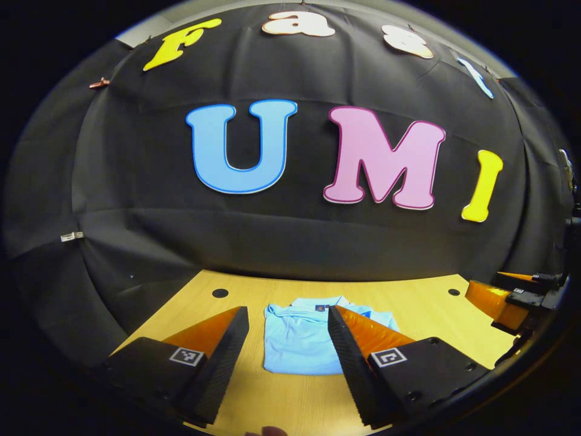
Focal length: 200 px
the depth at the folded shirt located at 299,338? Approx. 0.377 meters
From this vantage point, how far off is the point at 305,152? Approx. 0.473 meters
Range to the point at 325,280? Approx. 0.633 meters
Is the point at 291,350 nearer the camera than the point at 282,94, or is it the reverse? The point at 291,350
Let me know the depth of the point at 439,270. Approx. 0.569 meters
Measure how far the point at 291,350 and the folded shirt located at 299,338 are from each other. Approx. 0.050 meters
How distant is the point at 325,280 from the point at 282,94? Approx. 0.671 meters
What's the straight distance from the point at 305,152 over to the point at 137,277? Approx. 0.764 meters
